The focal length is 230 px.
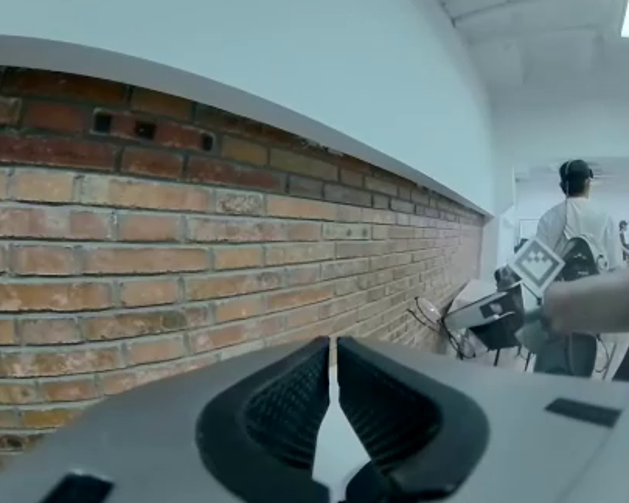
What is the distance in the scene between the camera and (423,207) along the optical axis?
3.671 feet

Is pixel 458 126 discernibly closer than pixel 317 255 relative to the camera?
No

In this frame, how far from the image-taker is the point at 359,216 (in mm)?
764

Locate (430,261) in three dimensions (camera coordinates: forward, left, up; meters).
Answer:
(1.254, -0.662, -0.068)

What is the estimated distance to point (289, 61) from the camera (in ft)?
1.14

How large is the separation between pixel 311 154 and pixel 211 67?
358mm

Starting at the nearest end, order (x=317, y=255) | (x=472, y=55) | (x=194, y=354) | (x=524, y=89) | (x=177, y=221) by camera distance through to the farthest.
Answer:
(x=177, y=221) < (x=194, y=354) < (x=317, y=255) < (x=472, y=55) < (x=524, y=89)

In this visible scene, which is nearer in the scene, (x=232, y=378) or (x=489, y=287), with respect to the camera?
(x=232, y=378)

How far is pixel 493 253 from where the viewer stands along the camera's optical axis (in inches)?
91.23

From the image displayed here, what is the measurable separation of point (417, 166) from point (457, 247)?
3.970 ft

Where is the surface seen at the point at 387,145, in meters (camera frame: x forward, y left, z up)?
(0.590, -0.203, 0.294)

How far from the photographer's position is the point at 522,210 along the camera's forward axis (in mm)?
4672

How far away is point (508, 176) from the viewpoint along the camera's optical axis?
7.081ft

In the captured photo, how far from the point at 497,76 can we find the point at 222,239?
11.306 feet

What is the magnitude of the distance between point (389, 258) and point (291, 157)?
0.58 metres

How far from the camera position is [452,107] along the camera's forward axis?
39.78 inches

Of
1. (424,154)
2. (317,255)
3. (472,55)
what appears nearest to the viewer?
(317,255)

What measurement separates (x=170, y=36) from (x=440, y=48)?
4.527 feet

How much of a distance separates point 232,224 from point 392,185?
0.67 m

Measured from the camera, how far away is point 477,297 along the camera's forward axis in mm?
1474

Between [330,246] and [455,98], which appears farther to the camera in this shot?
[455,98]

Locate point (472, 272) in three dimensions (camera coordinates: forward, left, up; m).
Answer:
(2.138, -1.622, -0.249)

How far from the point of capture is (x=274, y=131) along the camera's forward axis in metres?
0.51
